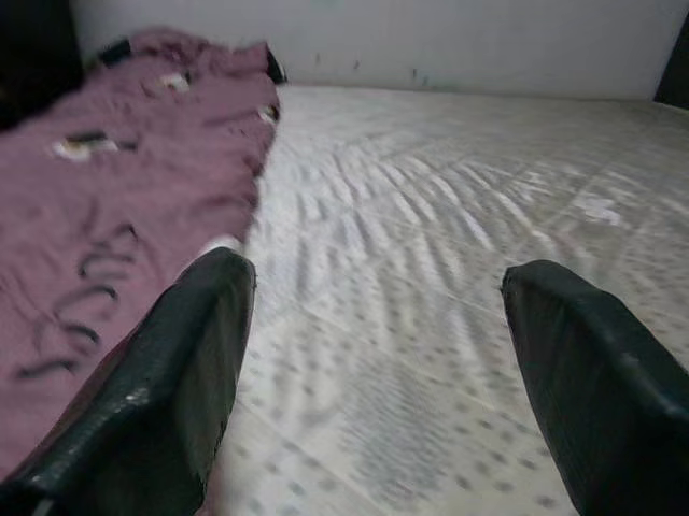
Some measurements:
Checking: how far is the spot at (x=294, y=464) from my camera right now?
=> 24.3 centimetres.
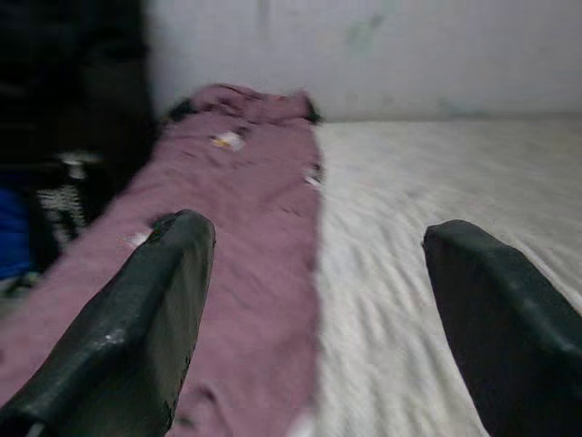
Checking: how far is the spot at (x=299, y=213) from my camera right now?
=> 65.4 centimetres.
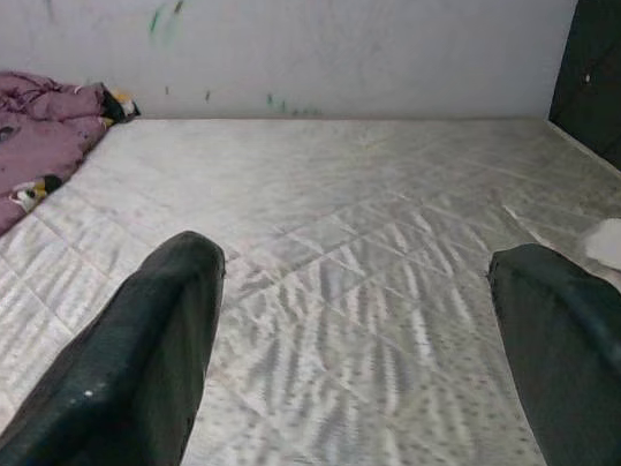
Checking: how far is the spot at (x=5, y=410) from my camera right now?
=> 55.3 centimetres.
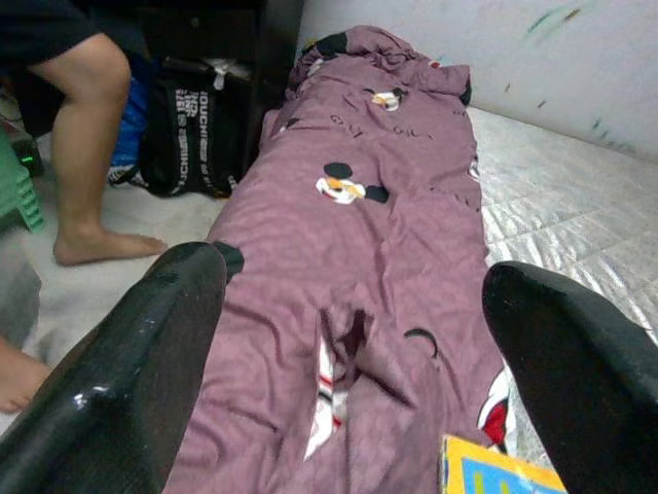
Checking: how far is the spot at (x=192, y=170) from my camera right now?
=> 122.5 centimetres.
